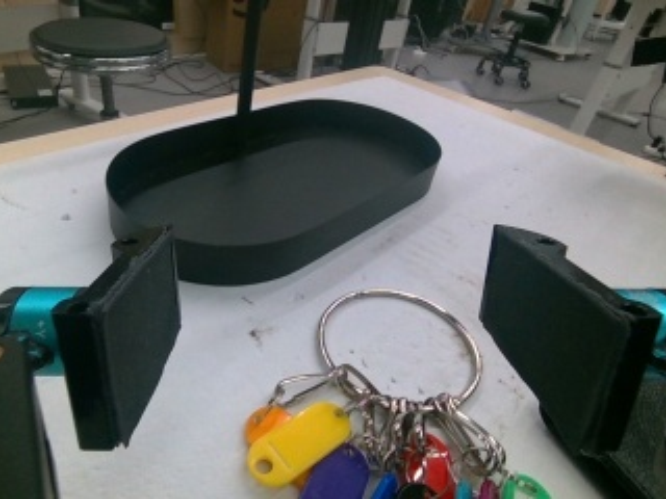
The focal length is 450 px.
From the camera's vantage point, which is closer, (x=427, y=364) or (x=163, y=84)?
(x=427, y=364)

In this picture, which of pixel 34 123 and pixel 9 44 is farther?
pixel 34 123

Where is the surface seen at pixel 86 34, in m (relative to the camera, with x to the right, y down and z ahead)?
(-0.579, -0.507, 1.006)

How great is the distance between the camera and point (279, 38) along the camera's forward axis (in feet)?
8.559

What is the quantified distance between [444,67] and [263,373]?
140.47 inches

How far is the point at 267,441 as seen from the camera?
0.180 meters

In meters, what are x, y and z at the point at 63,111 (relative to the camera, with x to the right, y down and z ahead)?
(-1.144, -0.589, 1.811)

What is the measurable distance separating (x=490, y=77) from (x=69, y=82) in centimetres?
277.9

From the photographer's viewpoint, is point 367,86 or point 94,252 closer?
point 94,252

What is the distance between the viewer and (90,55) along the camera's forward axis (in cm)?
92.8

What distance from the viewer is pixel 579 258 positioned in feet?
1.175

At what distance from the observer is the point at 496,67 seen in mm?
3363

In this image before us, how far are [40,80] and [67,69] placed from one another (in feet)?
4.100

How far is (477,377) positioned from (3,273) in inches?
10.36

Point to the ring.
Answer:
(396,344)

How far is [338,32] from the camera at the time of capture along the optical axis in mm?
2236

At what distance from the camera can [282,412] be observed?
0.196 meters

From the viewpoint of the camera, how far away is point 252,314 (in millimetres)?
246
